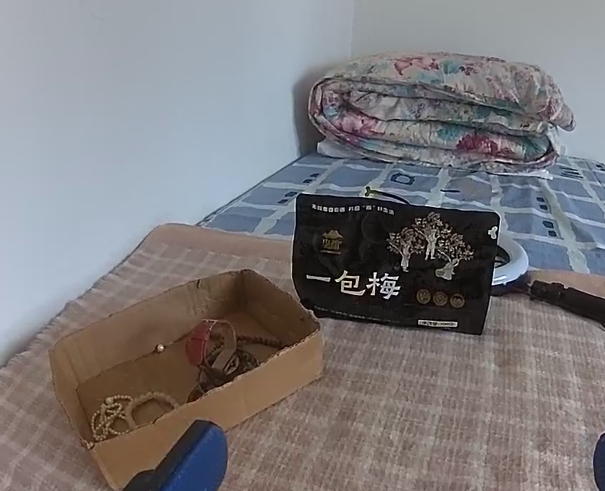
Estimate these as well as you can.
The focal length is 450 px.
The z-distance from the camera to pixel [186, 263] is 70.9 centimeters.
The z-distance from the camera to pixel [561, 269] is 65.9 centimeters.
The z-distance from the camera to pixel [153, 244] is 76.0 centimeters.
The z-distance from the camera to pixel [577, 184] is 114.0 centimeters.
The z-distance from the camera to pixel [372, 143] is 125.8 centimeters.
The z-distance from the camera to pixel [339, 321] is 54.2 centimeters.
